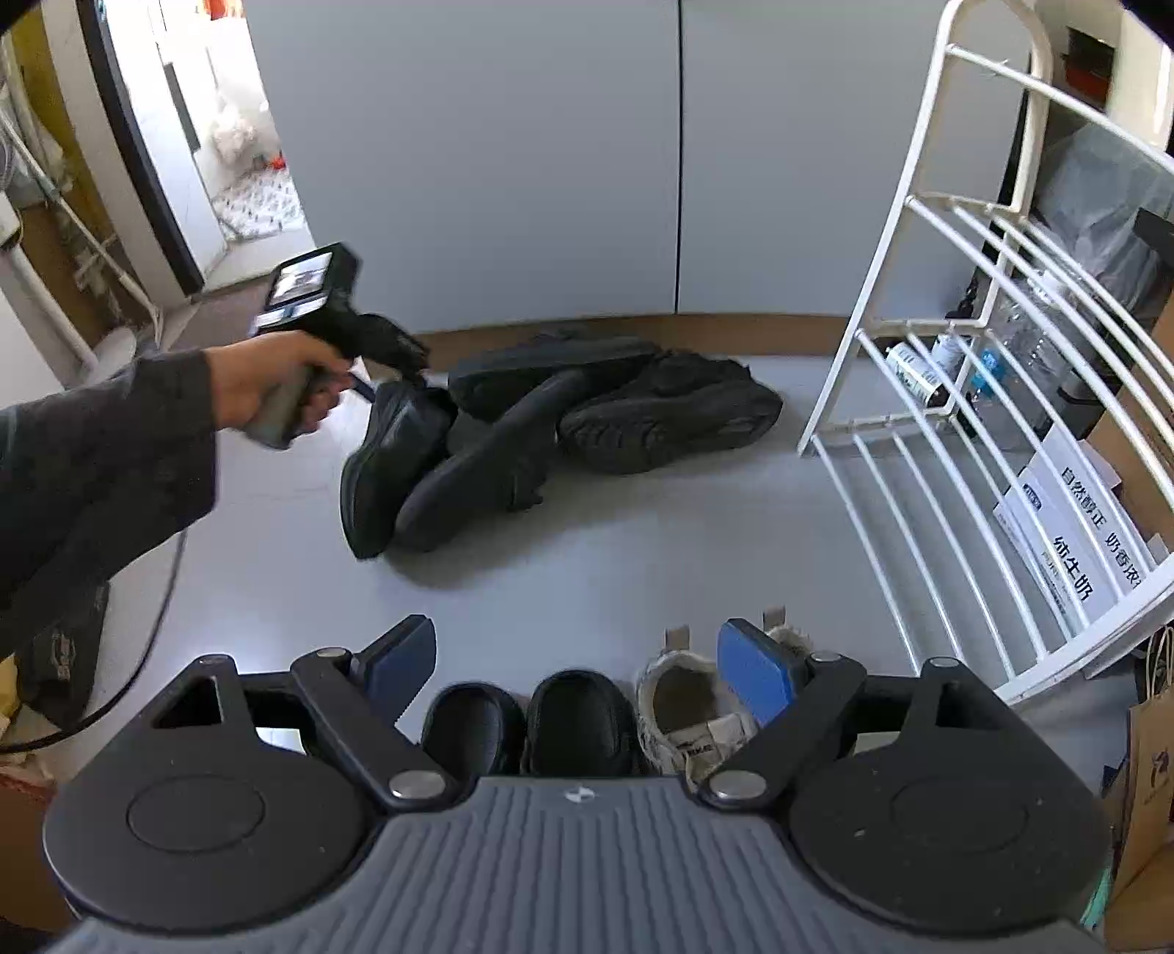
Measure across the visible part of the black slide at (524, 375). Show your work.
Actual size ≈ 27.6 cm
Edges: (451, 394), (654, 343)
Size in pixels = √((654 - 451)² + (394 - 343)²) = 209 px
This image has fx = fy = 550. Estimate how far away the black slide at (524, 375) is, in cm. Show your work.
Distance = focal length × actual size / size in pixels = 550 × 27.6 / 209 = 72.6 cm
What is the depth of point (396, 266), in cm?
66.6
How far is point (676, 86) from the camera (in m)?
0.475
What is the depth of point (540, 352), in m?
0.685
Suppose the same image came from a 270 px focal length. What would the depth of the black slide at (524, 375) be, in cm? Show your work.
Distance = focal length × actual size / size in pixels = 270 × 27.6 / 209 = 35.7 cm
